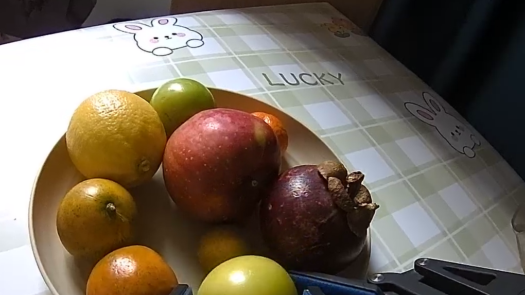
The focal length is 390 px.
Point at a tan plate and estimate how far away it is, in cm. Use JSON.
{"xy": [165, 230], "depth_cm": 21.7}
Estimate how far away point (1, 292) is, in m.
0.173
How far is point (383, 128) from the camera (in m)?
0.336
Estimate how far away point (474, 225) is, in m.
0.288
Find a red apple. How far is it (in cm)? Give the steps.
Pixel: (220, 163)
Opposite edges: (186, 213), (251, 114)
Span in the image = sqrt((251 - 186)^2 + (213 - 114)^2) = 118 px
Real span: about 6.1 cm
Depth = focal length * real span / span in the image = 390 * 6.1 / 118 = 20.2 cm
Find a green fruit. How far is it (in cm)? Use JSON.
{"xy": [248, 291], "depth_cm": 14.1}
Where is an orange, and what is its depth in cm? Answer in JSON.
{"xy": [131, 277], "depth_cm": 15.6}
